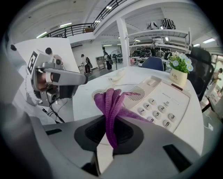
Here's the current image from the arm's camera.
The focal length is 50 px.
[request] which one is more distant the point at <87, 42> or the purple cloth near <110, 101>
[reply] The point at <87, 42> is deeper.
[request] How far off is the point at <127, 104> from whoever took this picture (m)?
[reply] Depth: 0.135 metres.
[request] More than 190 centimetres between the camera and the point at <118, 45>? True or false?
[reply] true
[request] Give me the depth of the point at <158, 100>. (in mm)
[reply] Close to 101 millimetres.
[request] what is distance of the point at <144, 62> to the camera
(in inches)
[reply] Close to 36.1 inches.
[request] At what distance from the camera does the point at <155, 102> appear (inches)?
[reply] About 3.9 inches.
